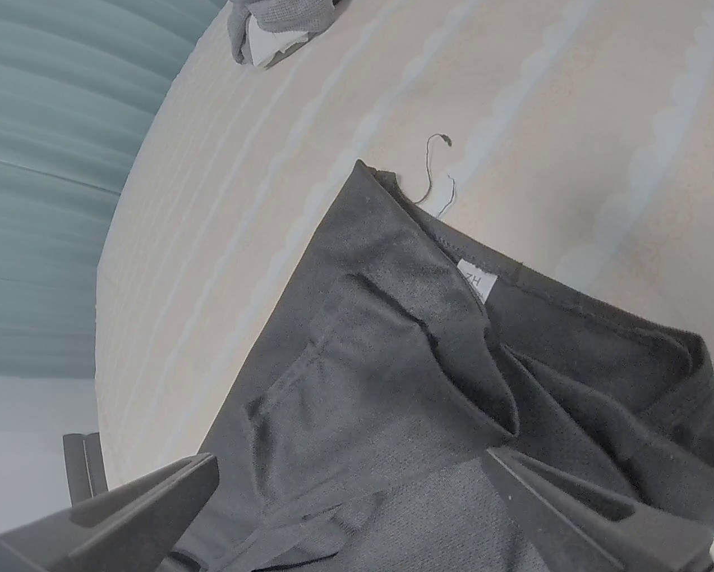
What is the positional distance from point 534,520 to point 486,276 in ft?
0.318

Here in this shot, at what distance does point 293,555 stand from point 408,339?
0.171 m

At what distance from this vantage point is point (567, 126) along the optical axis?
0.114 meters

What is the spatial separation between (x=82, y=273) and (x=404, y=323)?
1.946 metres

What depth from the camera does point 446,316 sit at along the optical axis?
123mm

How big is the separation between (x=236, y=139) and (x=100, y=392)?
2.995ft

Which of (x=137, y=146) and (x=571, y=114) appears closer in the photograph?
(x=571, y=114)

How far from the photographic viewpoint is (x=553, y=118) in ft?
0.389

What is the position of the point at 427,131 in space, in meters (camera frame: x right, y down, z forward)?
(0.042, -0.092, 0.161)

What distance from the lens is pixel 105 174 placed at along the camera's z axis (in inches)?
41.78

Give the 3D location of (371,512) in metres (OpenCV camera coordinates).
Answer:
(0.008, 0.115, 0.123)

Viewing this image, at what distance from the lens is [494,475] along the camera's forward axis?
0.249 feet

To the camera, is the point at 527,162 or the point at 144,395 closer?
the point at 527,162

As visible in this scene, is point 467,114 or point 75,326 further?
point 75,326

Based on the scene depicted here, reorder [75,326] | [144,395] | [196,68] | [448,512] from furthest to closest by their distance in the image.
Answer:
[75,326]
[196,68]
[144,395]
[448,512]

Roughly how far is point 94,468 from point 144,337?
2041mm

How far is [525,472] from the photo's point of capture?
65mm

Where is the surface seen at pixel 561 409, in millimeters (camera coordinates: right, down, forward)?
(75, 43, 87)

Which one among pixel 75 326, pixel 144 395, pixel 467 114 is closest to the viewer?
pixel 467 114

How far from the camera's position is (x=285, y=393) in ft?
0.546

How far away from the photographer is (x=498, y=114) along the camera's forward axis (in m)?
0.136

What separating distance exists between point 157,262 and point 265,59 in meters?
0.333

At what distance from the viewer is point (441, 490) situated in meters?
0.102
